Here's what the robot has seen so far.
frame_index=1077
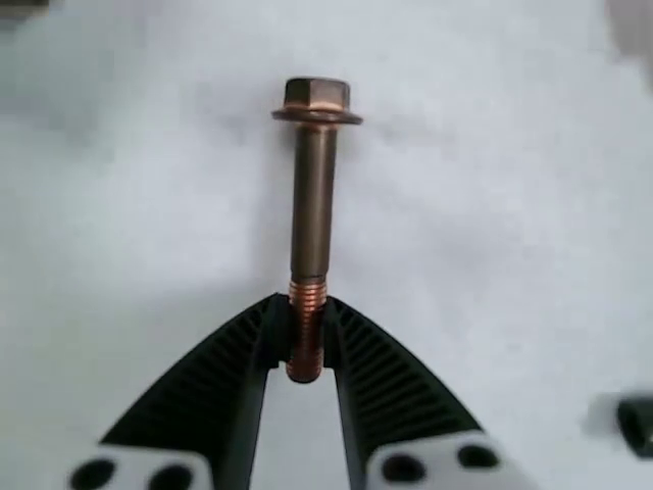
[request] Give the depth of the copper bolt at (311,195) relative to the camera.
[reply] about 5 inches
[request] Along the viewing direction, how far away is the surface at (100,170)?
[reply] about 5 inches
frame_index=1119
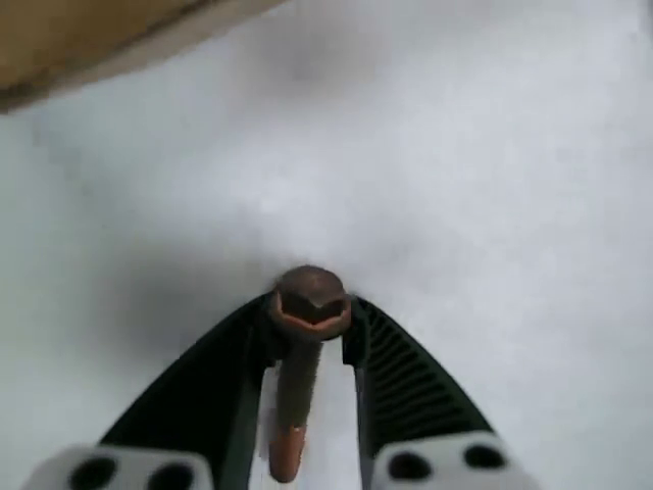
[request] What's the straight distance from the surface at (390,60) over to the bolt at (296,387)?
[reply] about 3 inches
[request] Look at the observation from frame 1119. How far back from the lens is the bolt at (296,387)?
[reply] about 5 inches
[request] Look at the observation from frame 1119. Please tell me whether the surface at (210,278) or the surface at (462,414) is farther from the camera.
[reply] the surface at (210,278)
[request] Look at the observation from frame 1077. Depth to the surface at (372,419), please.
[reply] about 4 inches
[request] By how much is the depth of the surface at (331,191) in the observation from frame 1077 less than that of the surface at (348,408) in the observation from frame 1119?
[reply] 1 inch
